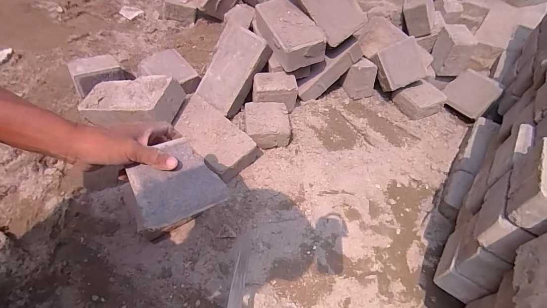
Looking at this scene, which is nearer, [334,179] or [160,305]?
[160,305]

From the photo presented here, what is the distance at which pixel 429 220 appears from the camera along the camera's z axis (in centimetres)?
58.3

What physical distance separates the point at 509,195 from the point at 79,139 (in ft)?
1.672

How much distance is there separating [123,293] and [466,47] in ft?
3.050

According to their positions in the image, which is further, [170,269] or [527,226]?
[170,269]

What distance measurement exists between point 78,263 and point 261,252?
32.1 cm

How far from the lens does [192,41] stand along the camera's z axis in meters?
0.885

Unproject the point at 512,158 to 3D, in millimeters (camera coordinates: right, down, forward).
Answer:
(336, 7, 399)

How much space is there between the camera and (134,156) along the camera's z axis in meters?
0.342

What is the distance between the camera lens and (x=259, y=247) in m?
0.540

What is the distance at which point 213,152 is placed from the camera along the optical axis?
0.595 metres

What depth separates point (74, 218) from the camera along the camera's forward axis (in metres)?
0.531

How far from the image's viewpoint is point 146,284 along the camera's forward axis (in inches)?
19.08

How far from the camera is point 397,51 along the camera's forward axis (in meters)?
0.735

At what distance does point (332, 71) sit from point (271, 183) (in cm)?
35.6

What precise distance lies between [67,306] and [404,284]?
22.38 inches

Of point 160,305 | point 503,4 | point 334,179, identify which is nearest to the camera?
point 160,305

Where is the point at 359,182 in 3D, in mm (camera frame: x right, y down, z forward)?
(195, 65, 643)

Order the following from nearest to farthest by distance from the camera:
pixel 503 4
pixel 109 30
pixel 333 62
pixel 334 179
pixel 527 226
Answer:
pixel 527 226, pixel 334 179, pixel 333 62, pixel 109 30, pixel 503 4

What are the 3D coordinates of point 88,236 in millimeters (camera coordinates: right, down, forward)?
(-338, 151, 519)

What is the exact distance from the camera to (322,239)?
1.833 feet

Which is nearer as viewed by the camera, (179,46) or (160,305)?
(160,305)

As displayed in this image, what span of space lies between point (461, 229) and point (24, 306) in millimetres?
715
